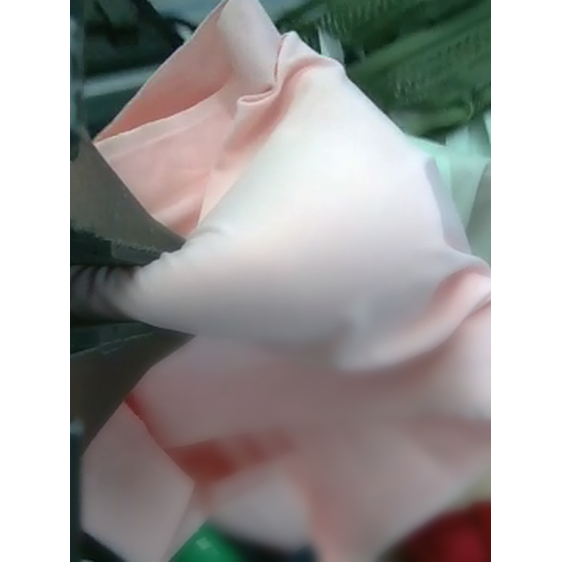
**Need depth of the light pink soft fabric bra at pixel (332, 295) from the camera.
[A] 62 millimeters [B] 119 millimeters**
B

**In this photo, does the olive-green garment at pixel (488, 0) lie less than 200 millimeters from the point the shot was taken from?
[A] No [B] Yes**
A

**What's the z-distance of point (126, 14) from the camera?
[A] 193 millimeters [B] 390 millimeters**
B

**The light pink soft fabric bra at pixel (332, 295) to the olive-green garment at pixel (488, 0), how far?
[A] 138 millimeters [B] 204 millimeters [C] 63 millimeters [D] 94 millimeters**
B

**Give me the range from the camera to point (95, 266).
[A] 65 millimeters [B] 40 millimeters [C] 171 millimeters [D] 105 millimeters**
D

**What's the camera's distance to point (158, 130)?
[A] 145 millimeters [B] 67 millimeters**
A

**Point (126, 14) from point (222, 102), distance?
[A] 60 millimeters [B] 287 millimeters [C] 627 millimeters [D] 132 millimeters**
B

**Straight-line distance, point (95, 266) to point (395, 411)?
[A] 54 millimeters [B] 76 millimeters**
B

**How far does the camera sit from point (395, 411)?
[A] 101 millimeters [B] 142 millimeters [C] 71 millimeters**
B

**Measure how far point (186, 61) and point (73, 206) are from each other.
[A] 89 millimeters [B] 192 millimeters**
A

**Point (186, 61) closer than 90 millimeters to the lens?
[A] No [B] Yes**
A

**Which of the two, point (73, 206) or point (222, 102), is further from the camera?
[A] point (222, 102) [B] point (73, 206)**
A

